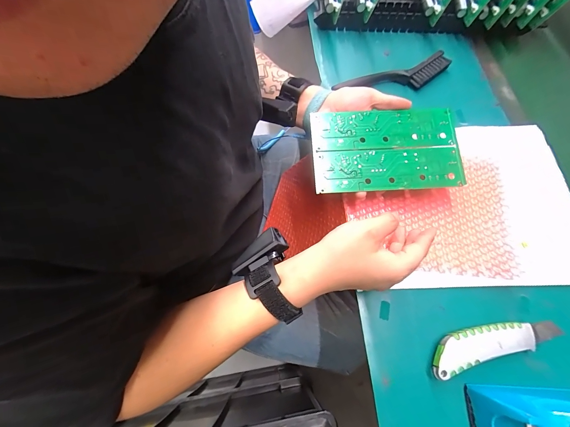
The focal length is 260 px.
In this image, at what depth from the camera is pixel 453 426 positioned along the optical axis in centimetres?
27.1

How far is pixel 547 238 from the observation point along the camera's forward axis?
0.418m

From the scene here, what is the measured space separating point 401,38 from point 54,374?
693 mm

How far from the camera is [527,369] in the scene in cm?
29.7

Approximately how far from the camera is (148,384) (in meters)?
0.230

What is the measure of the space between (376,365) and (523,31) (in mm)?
664

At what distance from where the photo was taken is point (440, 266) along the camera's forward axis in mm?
321

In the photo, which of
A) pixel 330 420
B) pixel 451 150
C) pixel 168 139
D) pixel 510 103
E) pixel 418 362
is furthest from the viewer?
pixel 510 103

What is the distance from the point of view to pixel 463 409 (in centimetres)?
27.5

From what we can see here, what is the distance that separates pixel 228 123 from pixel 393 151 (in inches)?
8.70

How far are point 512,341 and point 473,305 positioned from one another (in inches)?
1.87

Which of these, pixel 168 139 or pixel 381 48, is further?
pixel 381 48

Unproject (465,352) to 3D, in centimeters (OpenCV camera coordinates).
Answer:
(19.5, 15.0, 27.6)

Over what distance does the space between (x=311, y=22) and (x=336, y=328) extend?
1.991ft

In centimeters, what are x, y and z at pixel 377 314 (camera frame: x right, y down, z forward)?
(11.2, 12.3, 31.0)

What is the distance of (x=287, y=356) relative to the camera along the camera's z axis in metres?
0.470

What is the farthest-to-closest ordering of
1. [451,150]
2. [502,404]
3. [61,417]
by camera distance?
[451,150], [502,404], [61,417]

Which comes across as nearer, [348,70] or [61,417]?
[61,417]

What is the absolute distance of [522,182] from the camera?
1.502ft

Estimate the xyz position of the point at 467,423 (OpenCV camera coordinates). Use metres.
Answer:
(0.192, 0.222, 0.270)

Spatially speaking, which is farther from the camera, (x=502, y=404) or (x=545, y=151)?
(x=545, y=151)

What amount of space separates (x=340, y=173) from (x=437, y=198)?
0.152 meters

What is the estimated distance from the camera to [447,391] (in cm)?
28.2
